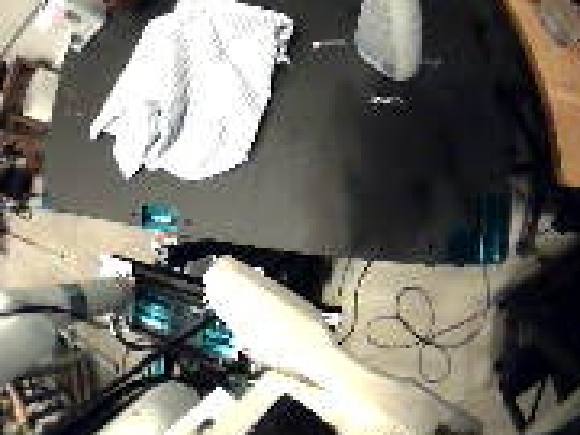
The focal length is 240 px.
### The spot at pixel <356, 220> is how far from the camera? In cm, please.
roughly 34.0 cm

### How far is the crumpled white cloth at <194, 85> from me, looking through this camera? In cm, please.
roughly 37.0 cm

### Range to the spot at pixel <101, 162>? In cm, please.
roughly 44.8 cm

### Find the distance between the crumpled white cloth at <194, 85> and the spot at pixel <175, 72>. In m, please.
roughly 0.043 m

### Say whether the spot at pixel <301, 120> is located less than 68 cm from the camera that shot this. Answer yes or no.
yes

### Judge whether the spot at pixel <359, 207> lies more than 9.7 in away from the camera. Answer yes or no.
yes

